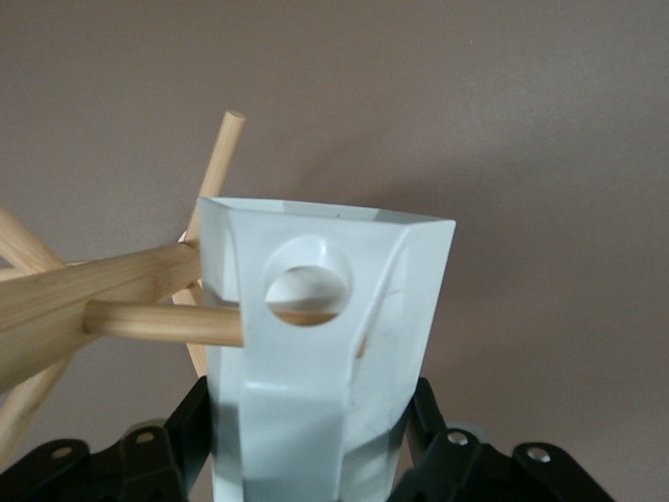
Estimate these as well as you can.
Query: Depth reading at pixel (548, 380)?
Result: Estimated at 39.7 cm.
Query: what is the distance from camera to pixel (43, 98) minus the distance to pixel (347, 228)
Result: Close to 23.9 cm.
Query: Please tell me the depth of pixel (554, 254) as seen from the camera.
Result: Looks like 38.4 cm.
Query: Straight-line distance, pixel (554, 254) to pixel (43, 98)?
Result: Close to 47.7 cm.
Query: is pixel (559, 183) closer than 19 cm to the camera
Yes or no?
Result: No
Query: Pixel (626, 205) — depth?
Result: Close to 38.3 cm.
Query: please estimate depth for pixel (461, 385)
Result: 39.2 cm from the camera.
